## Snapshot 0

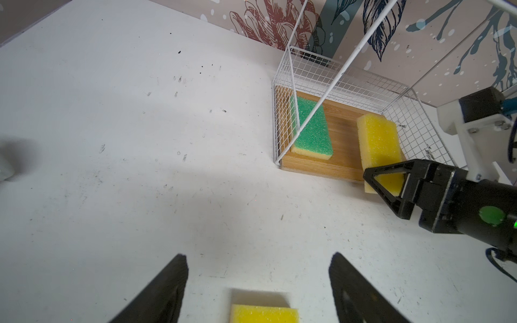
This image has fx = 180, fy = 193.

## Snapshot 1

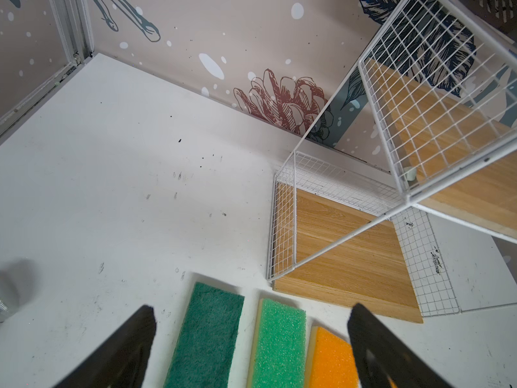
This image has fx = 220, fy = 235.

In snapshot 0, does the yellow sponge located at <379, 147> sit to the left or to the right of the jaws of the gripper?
right
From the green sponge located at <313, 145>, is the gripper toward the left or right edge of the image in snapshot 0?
left
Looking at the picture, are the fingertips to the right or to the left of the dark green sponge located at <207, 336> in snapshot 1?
right
